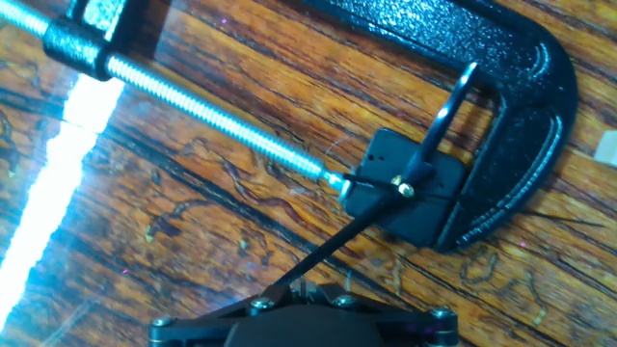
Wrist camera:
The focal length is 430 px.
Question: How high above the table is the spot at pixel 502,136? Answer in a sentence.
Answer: Its height is 1.6 centimeters.

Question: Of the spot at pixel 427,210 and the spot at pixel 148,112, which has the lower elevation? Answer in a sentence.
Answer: It's the spot at pixel 148,112.

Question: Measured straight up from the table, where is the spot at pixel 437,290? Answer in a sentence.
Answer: Its height is 0.0 centimeters.

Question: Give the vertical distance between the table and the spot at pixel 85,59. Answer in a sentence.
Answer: It's 2.7 centimeters up.

